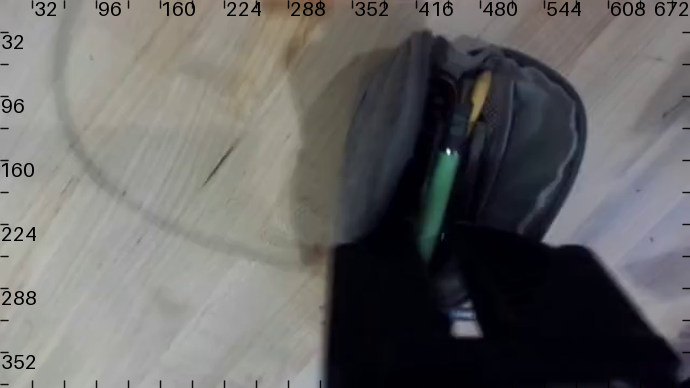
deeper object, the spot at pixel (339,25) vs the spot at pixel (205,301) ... the spot at pixel (205,301)
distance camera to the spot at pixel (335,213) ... 25.3 centimetres
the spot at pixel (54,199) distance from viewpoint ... 22.7 centimetres
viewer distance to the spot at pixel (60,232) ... 23.4 centimetres
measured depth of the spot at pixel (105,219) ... 23.5 centimetres
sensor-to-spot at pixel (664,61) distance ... 25.4 centimetres
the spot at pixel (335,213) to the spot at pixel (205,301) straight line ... 10.6 centimetres
